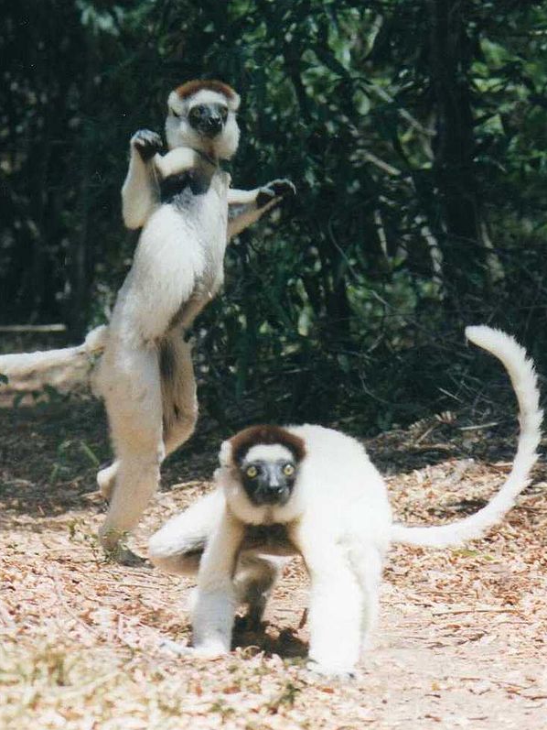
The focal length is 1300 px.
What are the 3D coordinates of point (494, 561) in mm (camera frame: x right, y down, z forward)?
(1199, 1063, 7110)

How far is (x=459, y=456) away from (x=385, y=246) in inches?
101

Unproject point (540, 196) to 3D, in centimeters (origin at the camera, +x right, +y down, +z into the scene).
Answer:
(240, -152, 1178)

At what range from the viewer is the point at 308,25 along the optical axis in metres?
9.30

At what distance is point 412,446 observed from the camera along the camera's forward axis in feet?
29.8

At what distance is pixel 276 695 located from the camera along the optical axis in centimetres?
459

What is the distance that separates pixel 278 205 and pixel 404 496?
8.14ft

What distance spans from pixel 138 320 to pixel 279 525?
1.66 m

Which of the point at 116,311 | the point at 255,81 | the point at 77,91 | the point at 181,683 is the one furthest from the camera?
the point at 77,91

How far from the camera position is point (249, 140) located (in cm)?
930

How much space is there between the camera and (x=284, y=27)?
9.35 metres

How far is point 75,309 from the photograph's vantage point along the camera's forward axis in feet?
46.6

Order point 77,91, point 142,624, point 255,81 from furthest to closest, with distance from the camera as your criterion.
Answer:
point 77,91 → point 255,81 → point 142,624

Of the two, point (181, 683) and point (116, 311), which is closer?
point (181, 683)

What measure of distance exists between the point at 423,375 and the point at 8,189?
845cm

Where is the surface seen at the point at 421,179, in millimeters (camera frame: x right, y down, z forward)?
(1079, -1350, 9528)

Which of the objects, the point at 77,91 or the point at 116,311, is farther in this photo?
the point at 77,91

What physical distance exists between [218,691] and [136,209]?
2.76m

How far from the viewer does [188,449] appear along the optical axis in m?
9.82

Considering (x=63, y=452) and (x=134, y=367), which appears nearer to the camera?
(x=134, y=367)

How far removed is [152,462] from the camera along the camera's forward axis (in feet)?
21.8

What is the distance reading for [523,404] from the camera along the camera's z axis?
6051 millimetres

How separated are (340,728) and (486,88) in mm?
9096
